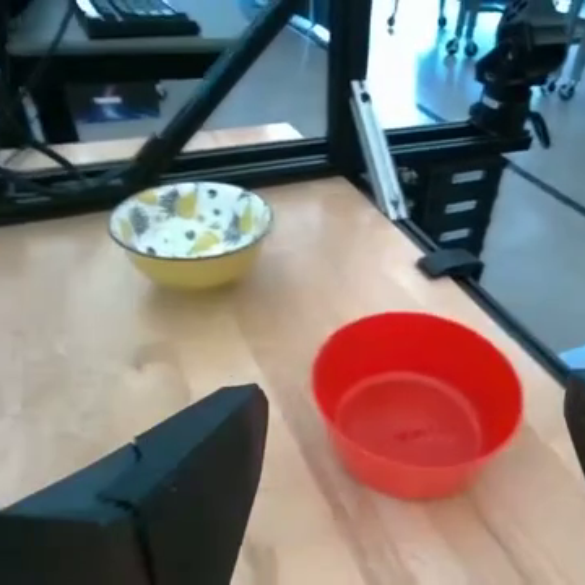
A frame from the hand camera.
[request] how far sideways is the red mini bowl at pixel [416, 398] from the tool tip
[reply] Right 2.4 centimetres
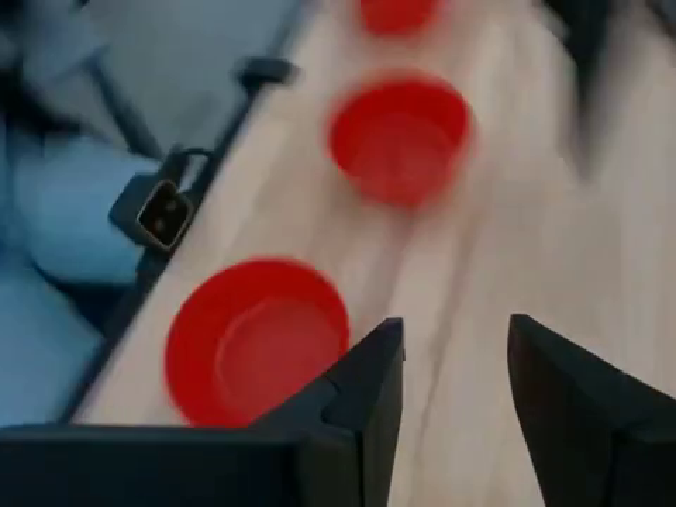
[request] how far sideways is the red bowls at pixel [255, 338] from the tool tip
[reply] Left 12.0 centimetres
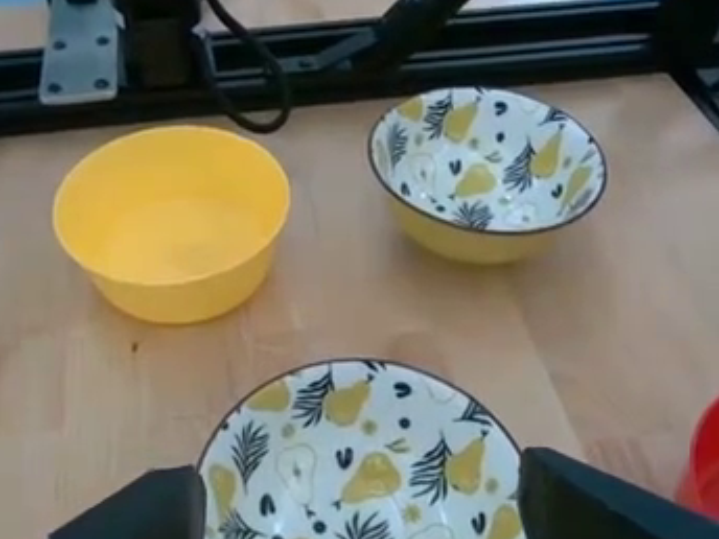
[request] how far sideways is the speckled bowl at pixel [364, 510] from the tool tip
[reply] Right 1.9 centimetres
